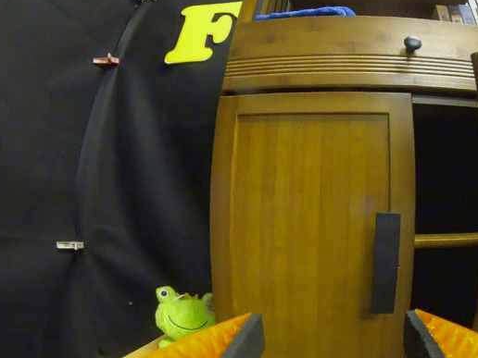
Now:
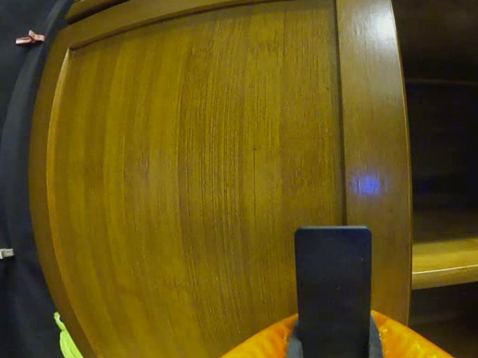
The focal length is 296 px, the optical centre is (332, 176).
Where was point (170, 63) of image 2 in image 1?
[313, 140]
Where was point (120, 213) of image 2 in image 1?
[281, 211]
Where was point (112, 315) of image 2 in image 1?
[257, 269]
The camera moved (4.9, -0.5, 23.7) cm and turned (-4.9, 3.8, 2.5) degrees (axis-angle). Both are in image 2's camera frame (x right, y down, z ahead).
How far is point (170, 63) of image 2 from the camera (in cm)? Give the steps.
Same point in image 1: (313, 140)
Lens distortion: too large to triangulate
Estimated depth ≈ 16.0 cm
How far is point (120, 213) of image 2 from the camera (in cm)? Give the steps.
Same point in image 1: (281, 211)
Lens distortion: too large to triangulate
Estimated depth ≈ 16.3 cm
